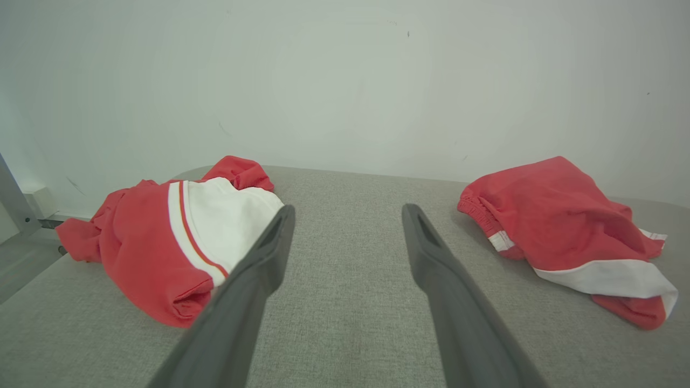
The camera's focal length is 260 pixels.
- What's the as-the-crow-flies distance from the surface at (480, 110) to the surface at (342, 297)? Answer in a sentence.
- In the real scene, the surface at (480, 110) and the surface at (342, 297) are separated by 21.8 in, point to point.
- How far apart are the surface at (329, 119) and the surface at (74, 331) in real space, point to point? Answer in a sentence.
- As the crow flies, the surface at (329, 119) to the surface at (74, 331) is 21.2 in.
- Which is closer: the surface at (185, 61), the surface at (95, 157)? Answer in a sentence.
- Looking at the surface at (185, 61) and the surface at (95, 157), the camera sits closer to the surface at (185, 61).
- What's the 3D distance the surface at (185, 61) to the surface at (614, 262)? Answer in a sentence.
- The distance of the surface at (185, 61) from the surface at (614, 262) is about 30.5 in.
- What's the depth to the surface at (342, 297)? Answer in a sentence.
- The surface at (342, 297) appears at a camera distance of 9.1 in.
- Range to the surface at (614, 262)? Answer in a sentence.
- The camera sees the surface at (614, 262) at a depth of 8.9 in.
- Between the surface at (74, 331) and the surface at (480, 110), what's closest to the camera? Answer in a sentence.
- For the surface at (74, 331) versus the surface at (480, 110), closer to the camera is the surface at (74, 331).
